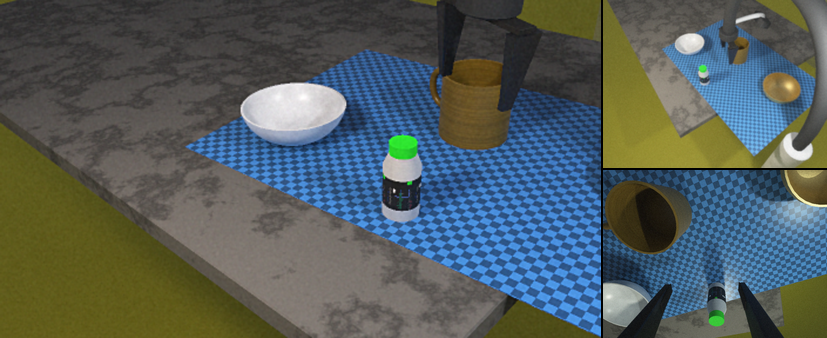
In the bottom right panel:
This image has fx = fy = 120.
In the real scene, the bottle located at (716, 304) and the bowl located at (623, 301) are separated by 27.2 cm, point to point.
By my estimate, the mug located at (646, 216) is 23.4 cm from the camera.
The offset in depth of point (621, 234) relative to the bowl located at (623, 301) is -16.3 cm.
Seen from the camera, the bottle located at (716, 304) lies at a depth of 24.4 cm.
